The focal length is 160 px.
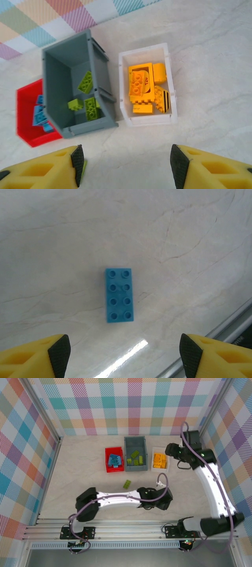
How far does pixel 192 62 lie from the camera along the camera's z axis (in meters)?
0.401

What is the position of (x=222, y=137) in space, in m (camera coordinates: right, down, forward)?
(0.216, 0.093, 0.337)

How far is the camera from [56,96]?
0.415m

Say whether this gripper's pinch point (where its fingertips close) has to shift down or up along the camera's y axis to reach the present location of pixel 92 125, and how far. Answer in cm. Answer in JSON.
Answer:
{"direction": "down", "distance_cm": 4.1}

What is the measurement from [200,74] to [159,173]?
0.261 m

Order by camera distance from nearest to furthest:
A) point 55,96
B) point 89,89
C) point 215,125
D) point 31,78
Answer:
point 215,125 → point 55,96 → point 89,89 → point 31,78

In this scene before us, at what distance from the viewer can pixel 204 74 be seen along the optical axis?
0.383m

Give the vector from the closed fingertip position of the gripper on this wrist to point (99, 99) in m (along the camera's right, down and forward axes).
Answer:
(-0.055, -0.025, 0.242)

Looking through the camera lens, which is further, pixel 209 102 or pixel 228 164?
pixel 209 102

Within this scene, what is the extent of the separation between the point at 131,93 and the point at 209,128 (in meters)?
0.195

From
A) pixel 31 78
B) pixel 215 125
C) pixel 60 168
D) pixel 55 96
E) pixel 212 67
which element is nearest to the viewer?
pixel 60 168

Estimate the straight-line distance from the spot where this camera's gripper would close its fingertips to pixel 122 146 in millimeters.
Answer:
326

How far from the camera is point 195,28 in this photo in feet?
1.387

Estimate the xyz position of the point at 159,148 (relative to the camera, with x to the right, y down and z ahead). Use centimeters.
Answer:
(8.7, 12.9, 37.3)

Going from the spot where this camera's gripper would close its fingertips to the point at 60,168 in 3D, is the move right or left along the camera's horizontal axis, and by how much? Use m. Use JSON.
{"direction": "left", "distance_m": 0.028}

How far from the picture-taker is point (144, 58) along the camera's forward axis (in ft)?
1.282

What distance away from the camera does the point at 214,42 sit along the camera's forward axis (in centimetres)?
39.6

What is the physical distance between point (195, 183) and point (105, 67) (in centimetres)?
42.2

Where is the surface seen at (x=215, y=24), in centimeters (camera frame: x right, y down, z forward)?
(24.2, -18.6, 40.7)

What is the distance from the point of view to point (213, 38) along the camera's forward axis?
0.400 metres

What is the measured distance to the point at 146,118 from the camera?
14.04 inches

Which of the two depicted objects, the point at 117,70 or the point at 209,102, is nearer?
the point at 209,102

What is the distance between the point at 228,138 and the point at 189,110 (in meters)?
0.098

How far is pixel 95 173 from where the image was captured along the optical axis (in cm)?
40.7

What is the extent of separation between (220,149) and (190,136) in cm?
6.5

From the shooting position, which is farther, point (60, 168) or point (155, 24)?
point (155, 24)

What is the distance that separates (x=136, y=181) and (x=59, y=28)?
54.6cm
